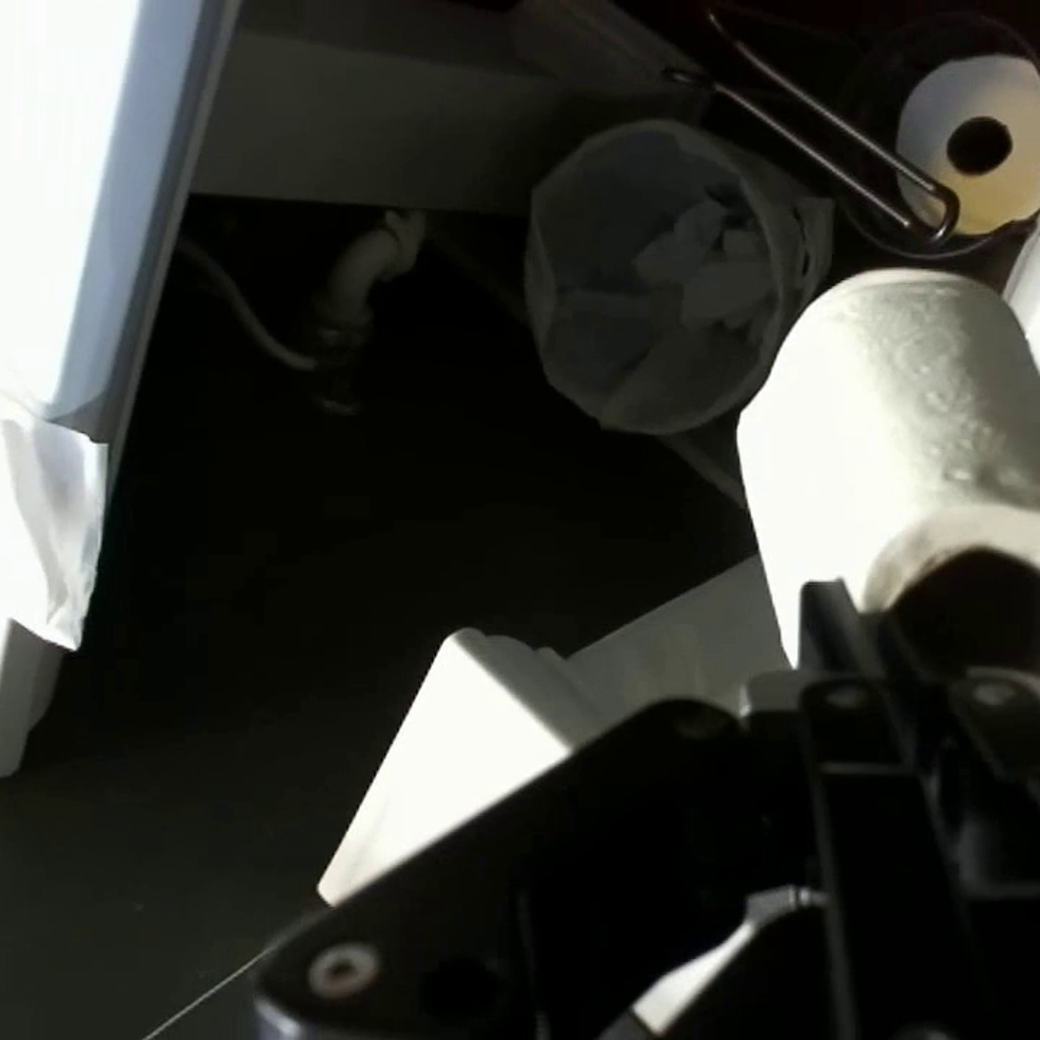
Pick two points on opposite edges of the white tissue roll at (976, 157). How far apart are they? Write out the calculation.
Physical size ≈ 12.8 cm
Edge pixels: (960, 59), (989, 232)
Size in the image = √((989 − 960)² + (232 − 59)²) = 175 px
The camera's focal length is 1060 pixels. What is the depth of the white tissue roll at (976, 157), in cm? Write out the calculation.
Distance = focal length × physical size ÷ size in the image = 1060 × 12.8 ÷ 175 = 77.5 cm
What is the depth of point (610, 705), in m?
0.538
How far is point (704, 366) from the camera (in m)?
1.082
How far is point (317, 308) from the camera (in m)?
0.988
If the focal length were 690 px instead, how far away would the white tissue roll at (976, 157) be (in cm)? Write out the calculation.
Distance = focal length × physical size ÷ size in the image = 690 × 12.8 ÷ 175 = 50.5 cm
